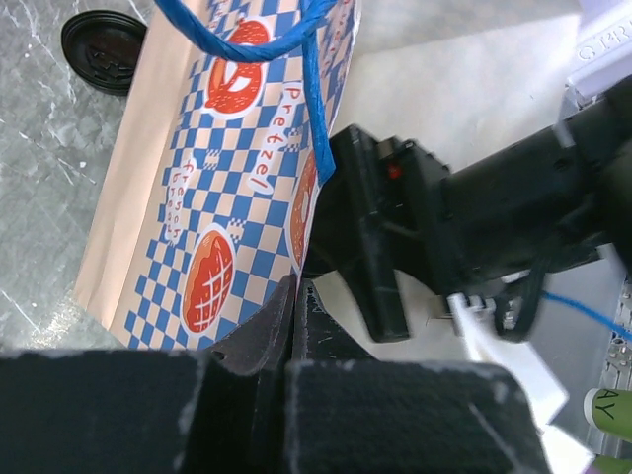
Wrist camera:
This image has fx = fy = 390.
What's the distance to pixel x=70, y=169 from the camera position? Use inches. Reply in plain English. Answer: Estimated at 15.1 inches.
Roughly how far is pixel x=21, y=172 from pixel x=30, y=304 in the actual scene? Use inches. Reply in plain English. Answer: Roughly 5.0 inches.
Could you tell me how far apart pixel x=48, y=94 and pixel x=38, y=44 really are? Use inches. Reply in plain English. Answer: About 2.1 inches.
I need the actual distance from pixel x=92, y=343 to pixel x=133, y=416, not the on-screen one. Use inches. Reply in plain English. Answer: Looks like 15.8 inches.
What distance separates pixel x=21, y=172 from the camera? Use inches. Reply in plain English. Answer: 14.5 inches from the camera.
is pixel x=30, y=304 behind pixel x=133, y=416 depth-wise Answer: yes
